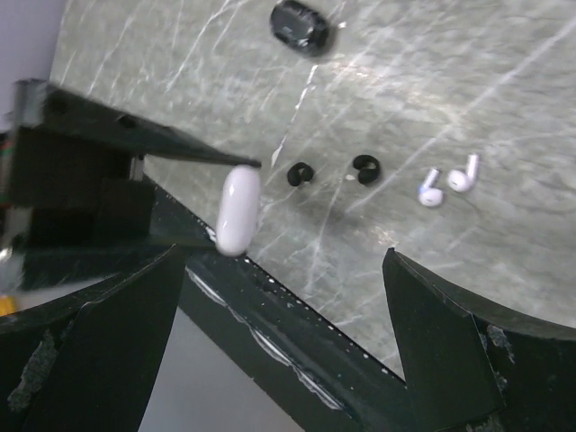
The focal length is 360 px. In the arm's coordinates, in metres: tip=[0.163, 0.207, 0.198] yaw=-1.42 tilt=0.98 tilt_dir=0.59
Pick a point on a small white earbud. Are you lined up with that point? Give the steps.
Small white earbud: pixel (461, 182)
Where the gripper would land if lowered vertically: (407, 230)
Gap right in the image ≈ 0.044 m
Gap up in the image ≈ 0.040 m
Image right, in the arm's axes = (cos(yaw), sin(yaw)) = (cos(-1.42), sin(-1.42)) = (0.150, -0.989)
Image up, in the arm's axes = (-sin(yaw), cos(yaw)) = (0.989, 0.150)
Move = gap right × image right + gap up × image up = 0.044 × (0.150, -0.989) + 0.040 × (0.989, 0.150) = (0.046, -0.038) m
Goal = tip + move = (0.163, 0.207) + (0.046, -0.038) = (0.209, 0.169) m
Length of the move = √(0.046² + (-0.038)²) = 0.060 m
Lined up (within 0.02 m)? 0.060 ≥ 0.02, so no
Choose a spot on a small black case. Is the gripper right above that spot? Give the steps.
Small black case: pixel (297, 24)
Where the gripper would land if lowered vertically: (407, 230)
Gap right in the image ≈ -0.092 m
Gap up in the image ≈ 0.190 m
Image right, in the arm's axes = (cos(yaw), sin(yaw)) = (cos(-1.42), sin(-1.42)) = (0.150, -0.989)
Image up, in the arm's axes = (-sin(yaw), cos(yaw)) = (0.989, 0.150)
Move = gap right × image right + gap up × image up = -0.092 × (0.150, -0.989) + 0.190 × (0.989, 0.150) = (0.174, 0.119) m
Goal = tip + move = (0.163, 0.207) + (0.174, 0.119) = (0.337, 0.326) m
Length of the move = √(0.174² + 0.119²) = 0.211 m
Lined up (within 0.02 m)? 0.211 ≥ 0.02, so no
